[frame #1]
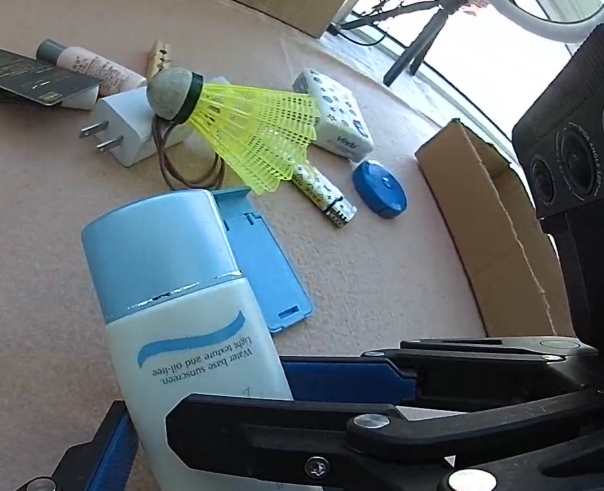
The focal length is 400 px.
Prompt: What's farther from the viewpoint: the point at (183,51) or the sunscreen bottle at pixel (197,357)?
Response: point at (183,51)

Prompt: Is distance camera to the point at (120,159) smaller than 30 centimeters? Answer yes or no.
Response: yes

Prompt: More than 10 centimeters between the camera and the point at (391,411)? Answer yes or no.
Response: no

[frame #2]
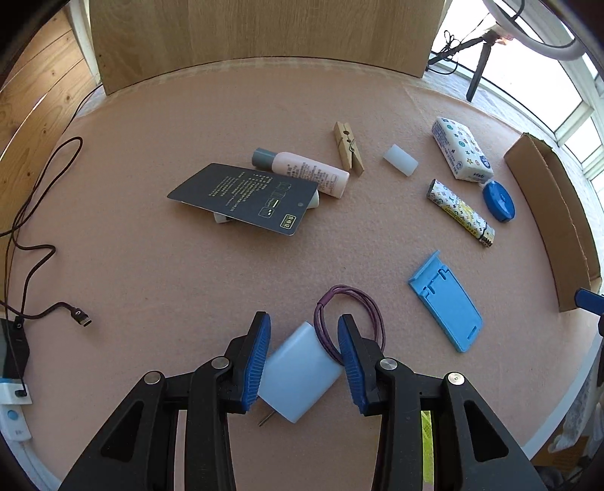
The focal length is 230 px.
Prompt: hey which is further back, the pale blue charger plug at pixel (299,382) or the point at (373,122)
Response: point at (373,122)

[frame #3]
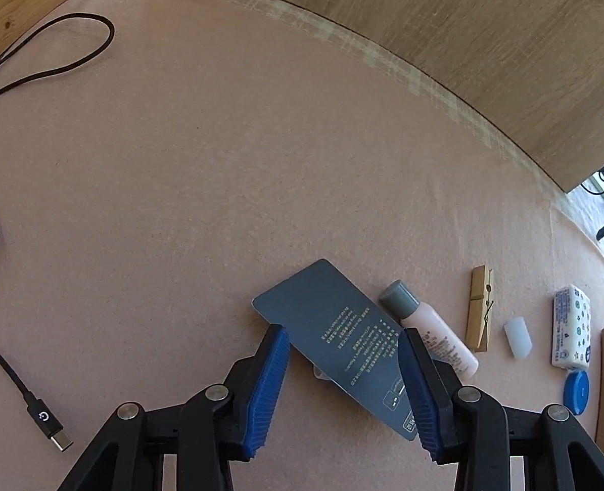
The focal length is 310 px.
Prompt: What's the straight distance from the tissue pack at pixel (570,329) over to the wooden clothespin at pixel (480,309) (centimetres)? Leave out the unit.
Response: 12.3

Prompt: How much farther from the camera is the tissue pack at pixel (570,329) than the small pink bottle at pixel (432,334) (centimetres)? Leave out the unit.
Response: 4.0

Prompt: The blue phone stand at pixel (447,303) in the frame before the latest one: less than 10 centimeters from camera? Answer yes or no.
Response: no

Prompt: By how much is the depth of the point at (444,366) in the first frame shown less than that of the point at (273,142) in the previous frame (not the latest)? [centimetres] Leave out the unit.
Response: 6.2

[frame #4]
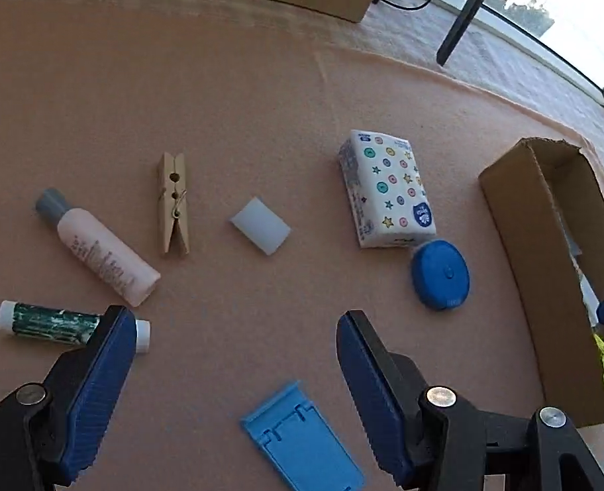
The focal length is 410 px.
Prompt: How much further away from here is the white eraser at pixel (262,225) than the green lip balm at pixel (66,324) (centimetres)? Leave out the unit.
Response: 7.1

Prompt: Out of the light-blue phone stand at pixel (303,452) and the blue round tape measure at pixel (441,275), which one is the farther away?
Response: blue round tape measure

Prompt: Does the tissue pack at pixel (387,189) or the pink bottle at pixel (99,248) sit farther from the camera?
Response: tissue pack

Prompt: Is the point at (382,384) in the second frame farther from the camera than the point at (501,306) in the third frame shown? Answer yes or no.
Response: no

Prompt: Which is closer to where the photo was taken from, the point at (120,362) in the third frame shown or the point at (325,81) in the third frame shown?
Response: point at (120,362) in the third frame shown

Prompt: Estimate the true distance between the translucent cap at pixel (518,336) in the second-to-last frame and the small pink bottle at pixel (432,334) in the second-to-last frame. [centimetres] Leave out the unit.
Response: 9.5

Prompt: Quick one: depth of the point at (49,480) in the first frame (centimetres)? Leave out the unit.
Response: 6.1

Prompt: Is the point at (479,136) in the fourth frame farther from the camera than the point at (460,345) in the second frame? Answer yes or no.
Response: yes

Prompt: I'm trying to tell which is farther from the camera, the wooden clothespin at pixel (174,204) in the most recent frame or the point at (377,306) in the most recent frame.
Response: point at (377,306) in the most recent frame

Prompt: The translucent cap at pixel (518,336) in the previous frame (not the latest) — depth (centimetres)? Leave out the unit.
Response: 17.9

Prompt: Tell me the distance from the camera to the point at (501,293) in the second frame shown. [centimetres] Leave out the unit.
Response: 15.8

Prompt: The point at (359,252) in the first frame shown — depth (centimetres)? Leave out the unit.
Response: 26.3

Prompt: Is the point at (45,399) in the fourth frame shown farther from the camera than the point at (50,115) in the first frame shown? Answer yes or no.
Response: no

